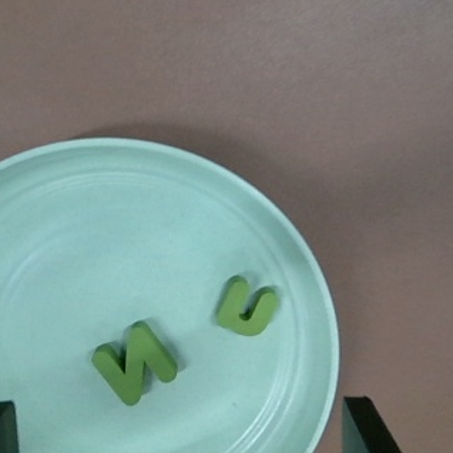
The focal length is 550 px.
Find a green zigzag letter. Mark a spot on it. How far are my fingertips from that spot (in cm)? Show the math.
Where the fingertips would meet: pixel (181, 406), depth ~ 16.4 cm
Green zigzag letter: pixel (124, 373), depth ~ 25.5 cm
Ahead = object depth - fingertip depth = 25.5 - 16.4 = 9.1 cm
Right of the fingertips ~ -3.2 cm
Down from the fingertips ~ 1.8 cm
Distance = sqrt(ahead**2 + right**2 + down**2) = sqrt(9.1**2 + (-3.2)**2 + 1.8**2) = 9.8 cm
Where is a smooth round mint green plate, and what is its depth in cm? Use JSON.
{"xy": [77, 240], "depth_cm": 25.1}
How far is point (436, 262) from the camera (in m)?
0.267
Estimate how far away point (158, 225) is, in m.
0.251
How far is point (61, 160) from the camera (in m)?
0.229
